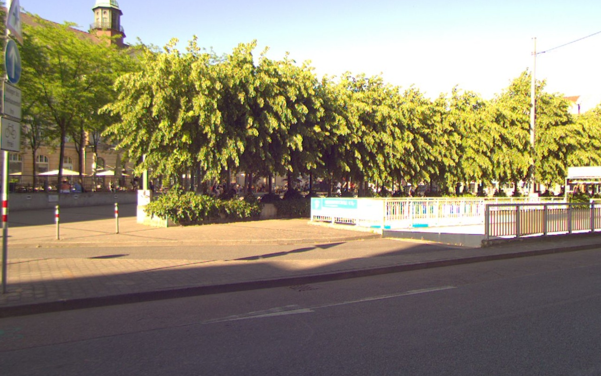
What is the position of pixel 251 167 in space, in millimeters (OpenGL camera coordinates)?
(-2194, 867, -20439)

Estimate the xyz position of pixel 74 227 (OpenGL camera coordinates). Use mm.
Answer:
(-7617, -1280, -15264)

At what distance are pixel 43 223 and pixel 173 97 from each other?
21.0ft

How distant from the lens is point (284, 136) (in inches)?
804

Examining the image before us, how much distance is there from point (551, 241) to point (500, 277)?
5.66m

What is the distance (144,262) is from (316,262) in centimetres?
324

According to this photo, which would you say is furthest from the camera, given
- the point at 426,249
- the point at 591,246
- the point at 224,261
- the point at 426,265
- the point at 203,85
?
the point at 203,85

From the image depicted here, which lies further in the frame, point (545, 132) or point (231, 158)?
point (545, 132)

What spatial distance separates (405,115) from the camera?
86.0ft

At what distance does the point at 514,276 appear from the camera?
8.08m

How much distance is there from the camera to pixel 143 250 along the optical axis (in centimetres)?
1082

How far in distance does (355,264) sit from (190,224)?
856 centimetres

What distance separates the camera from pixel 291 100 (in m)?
21.9

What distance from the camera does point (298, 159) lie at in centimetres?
2351

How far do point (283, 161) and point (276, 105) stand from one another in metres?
2.47

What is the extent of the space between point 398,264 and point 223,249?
4.23m

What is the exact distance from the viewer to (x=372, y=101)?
27.3 meters

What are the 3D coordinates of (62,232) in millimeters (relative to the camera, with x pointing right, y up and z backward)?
(-7101, -1292, -13517)

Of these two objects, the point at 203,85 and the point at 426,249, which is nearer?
the point at 426,249

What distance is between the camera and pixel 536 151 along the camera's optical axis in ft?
96.0

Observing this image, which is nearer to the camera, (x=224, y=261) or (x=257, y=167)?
(x=224, y=261)

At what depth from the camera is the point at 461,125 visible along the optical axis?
28.8 metres

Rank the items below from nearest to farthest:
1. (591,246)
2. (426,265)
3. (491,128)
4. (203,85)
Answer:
(426,265), (591,246), (203,85), (491,128)
